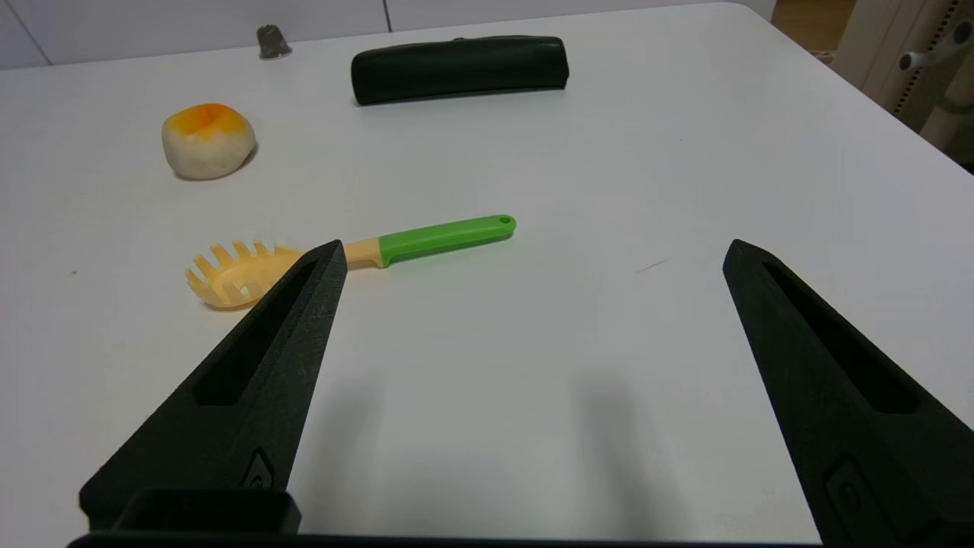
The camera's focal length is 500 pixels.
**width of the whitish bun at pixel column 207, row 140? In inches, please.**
2.6 inches

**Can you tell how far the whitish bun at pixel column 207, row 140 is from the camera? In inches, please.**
14.6 inches

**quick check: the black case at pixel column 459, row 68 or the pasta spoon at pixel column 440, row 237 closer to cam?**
the pasta spoon

